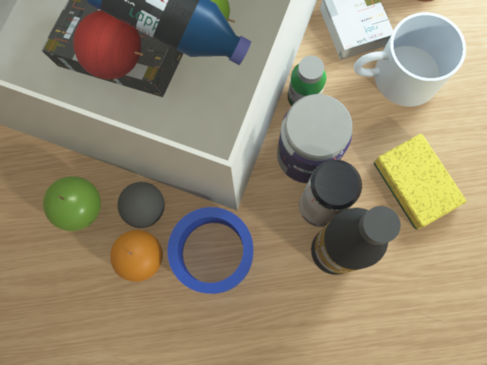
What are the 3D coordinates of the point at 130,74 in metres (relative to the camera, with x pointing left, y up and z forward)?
(0.137, 0.131, 0.613)

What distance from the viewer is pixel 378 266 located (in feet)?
2.06

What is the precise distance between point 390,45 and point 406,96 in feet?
0.24

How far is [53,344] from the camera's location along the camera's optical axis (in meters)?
0.61

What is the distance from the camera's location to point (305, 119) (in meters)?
0.55

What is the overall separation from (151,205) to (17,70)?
0.28 m

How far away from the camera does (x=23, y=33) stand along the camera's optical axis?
702mm

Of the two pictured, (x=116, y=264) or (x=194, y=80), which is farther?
(x=194, y=80)

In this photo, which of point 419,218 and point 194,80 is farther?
point 194,80

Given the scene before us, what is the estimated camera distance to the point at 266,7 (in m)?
0.71

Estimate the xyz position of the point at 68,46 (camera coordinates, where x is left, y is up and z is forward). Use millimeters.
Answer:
(222, 174, 645)

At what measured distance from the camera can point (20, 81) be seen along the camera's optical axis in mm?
686

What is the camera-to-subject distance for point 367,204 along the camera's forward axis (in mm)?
646

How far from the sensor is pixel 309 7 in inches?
24.87

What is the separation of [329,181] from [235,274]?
158 mm

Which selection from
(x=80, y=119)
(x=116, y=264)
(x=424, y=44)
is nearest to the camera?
(x=80, y=119)

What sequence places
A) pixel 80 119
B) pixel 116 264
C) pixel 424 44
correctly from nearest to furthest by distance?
pixel 80 119 < pixel 116 264 < pixel 424 44

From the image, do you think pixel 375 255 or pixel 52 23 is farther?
pixel 52 23

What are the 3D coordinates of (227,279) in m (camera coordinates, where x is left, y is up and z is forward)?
(0.019, -0.111, 0.580)

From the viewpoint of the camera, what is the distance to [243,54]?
561 millimetres

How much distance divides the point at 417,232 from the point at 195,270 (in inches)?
11.11

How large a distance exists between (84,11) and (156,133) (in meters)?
0.18

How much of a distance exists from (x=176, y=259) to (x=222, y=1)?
330 millimetres
